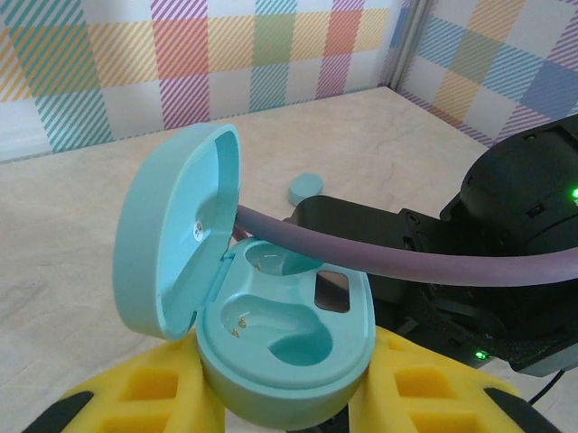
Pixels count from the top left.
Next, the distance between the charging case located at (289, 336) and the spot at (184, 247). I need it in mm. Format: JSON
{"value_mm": 35}
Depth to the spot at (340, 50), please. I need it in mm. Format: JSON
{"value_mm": 757}
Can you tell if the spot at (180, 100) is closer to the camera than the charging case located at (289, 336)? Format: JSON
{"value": false}
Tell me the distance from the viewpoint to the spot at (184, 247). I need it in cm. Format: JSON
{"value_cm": 9.1}
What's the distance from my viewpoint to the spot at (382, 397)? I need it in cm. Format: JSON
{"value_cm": 6.0}
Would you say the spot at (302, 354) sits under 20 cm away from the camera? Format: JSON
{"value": true}
